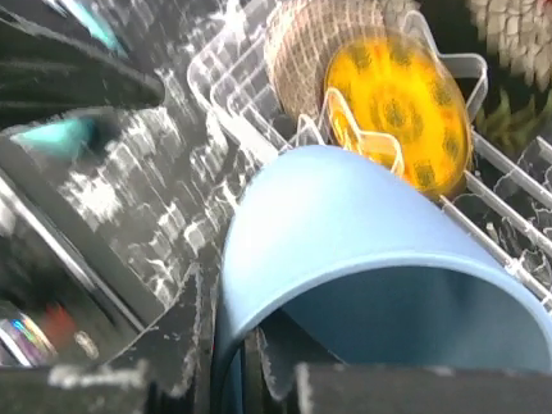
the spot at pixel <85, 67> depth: 16.7 centimetres.
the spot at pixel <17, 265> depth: 46.5 centimetres.
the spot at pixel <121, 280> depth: 55.1 centimetres.
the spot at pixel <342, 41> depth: 41.9 centimetres.
